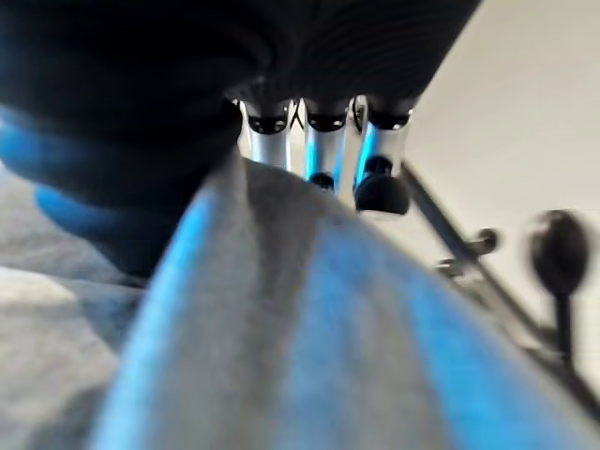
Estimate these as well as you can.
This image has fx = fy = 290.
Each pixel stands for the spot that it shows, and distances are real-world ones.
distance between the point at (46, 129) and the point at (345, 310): 0.080 metres
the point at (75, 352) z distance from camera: 0.087 metres
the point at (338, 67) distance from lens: 0.077 metres
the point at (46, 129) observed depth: 0.059 metres
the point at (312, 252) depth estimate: 0.090 metres
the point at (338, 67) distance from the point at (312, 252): 0.050 metres
